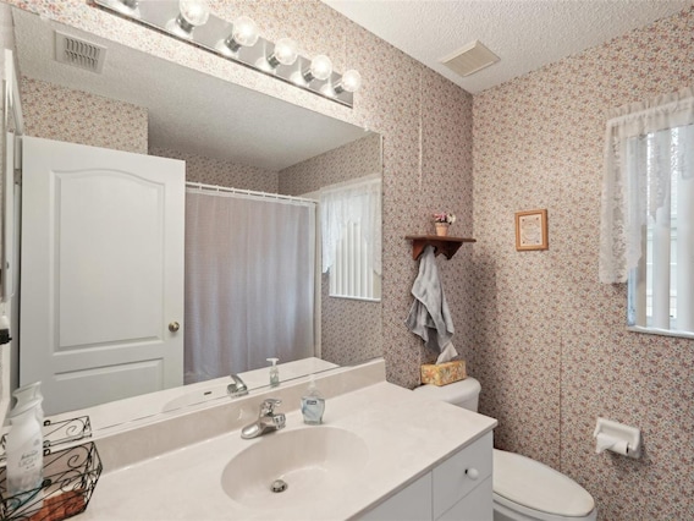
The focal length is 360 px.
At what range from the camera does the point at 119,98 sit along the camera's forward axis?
3.24ft

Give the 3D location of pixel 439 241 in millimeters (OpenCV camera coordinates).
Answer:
(466, -96, 1813)

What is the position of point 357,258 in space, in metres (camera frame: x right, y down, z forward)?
(0.04, -0.01, 1.53)

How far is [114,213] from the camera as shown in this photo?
95 cm

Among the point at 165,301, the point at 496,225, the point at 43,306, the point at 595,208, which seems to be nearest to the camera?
the point at 43,306

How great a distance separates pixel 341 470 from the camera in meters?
1.07

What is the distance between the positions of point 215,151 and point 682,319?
1917 mm

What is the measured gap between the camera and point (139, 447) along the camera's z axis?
948mm

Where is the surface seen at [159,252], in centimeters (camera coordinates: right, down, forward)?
(-54, -2, 103)

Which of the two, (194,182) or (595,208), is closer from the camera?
(194,182)

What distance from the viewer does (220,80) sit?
1171mm

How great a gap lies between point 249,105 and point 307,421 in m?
1.09

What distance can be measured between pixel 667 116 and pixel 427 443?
1630 mm

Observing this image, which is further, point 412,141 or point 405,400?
point 412,141

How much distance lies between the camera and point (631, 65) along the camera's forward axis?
1598 millimetres

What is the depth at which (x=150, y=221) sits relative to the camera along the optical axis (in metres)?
1.01

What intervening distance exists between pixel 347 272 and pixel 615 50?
1591mm

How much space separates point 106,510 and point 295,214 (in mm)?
954

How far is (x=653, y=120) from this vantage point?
152 centimetres

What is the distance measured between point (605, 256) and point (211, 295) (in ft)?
5.47

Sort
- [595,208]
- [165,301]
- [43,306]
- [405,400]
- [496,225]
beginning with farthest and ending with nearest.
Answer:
[496,225]
[595,208]
[405,400]
[165,301]
[43,306]

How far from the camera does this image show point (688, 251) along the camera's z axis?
1459mm

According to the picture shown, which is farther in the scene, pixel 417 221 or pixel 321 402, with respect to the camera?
pixel 417 221
